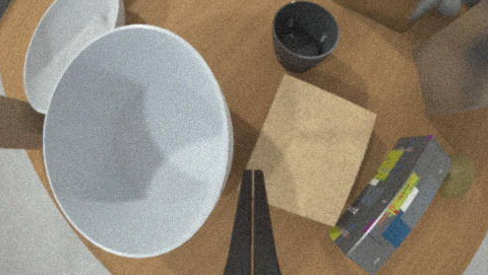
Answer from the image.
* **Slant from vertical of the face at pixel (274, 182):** 90 degrees
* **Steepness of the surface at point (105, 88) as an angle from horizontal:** 76 degrees
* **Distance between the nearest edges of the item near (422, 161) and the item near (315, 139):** 1.2 cm
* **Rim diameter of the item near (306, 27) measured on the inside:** 4.4 cm
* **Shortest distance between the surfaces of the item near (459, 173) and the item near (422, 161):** 1.4 cm
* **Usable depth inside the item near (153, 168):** 7.0 cm
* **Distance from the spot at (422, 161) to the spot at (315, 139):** 8.1 cm
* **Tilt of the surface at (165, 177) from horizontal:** 0 degrees
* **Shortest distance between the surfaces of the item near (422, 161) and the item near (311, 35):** 9.6 cm
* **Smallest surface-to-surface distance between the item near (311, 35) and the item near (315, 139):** 0.9 cm
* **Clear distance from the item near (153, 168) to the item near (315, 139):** 1.0 cm
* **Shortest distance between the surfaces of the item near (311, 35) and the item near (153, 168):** 4.7 cm
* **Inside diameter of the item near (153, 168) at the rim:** 12.9 cm
